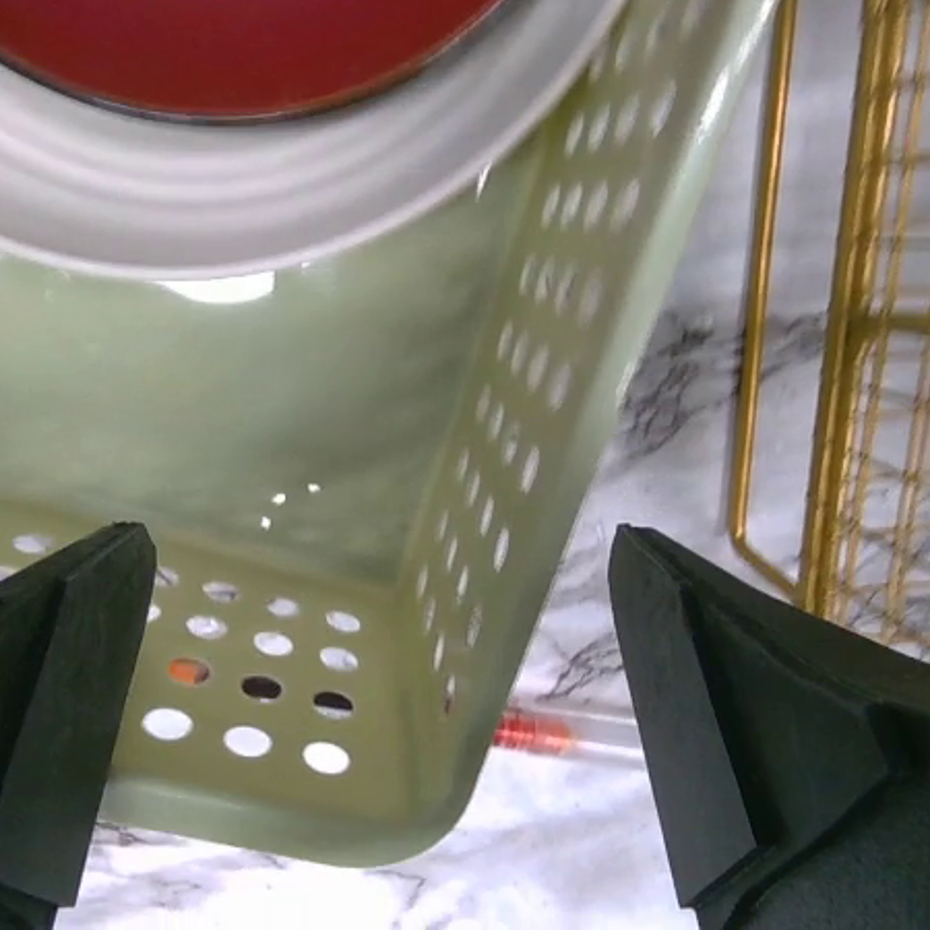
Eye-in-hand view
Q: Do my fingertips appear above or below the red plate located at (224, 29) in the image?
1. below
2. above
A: 1
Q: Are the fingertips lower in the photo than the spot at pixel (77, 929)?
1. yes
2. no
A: 2
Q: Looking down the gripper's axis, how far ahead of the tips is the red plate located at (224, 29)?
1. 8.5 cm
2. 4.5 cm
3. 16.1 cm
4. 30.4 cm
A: 1
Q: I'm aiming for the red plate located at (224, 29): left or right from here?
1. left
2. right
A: 1
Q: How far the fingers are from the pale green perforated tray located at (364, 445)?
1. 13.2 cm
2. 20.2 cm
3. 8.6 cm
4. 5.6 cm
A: 4
